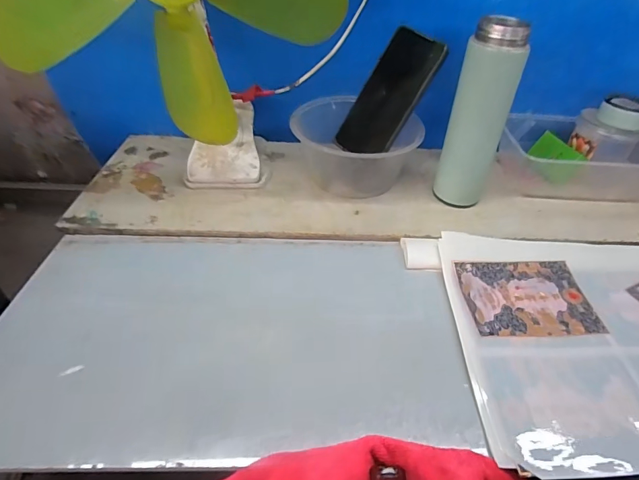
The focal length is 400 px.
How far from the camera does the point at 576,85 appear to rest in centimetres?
56.2

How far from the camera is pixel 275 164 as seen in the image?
0.565 m

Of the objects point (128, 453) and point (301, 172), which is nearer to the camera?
point (128, 453)

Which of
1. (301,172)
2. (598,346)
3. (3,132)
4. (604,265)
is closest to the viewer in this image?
(598,346)

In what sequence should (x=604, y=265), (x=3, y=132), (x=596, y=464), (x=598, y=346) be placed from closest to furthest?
(x=596, y=464) < (x=598, y=346) < (x=604, y=265) < (x=3, y=132)

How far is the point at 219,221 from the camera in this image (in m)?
0.486

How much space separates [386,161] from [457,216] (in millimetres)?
113

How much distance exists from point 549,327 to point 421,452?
197mm

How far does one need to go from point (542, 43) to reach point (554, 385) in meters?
0.460

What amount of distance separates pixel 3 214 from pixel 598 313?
0.909m

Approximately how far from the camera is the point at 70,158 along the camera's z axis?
27.32 inches

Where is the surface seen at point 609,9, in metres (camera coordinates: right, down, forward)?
(0.381, -0.303, 0.492)

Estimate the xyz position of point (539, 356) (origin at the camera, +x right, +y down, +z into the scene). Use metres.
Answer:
(0.200, 0.106, 0.347)

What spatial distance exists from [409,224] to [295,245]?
13.8 centimetres

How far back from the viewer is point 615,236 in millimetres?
480

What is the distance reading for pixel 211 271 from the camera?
43.4cm

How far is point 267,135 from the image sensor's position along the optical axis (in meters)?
0.623

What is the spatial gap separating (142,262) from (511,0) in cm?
54.2

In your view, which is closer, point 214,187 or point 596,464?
point 596,464

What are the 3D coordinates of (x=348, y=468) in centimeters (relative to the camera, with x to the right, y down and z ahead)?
(2.0, 14.9, 26.1)

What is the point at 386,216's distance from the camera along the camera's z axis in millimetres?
494

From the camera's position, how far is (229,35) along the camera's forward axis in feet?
1.759

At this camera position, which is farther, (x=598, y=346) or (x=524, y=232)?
(x=524, y=232)
